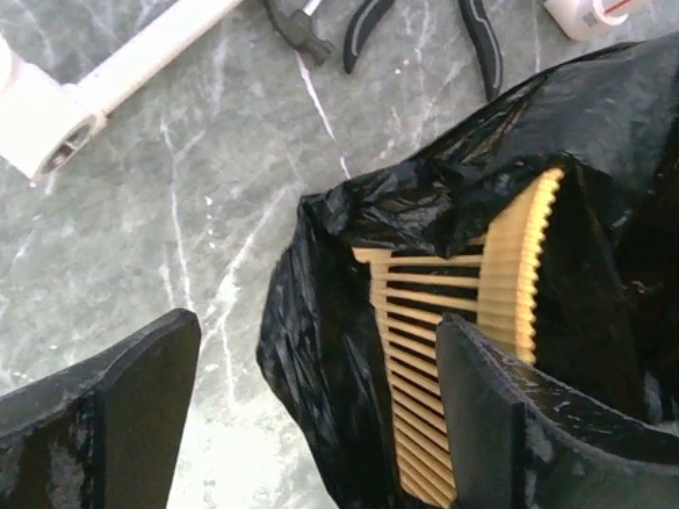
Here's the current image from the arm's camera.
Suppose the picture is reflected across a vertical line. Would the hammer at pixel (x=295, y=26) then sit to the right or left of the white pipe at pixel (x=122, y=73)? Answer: left
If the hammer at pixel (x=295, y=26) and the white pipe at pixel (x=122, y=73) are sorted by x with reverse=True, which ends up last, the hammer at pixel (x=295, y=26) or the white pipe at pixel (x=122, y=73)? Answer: the white pipe
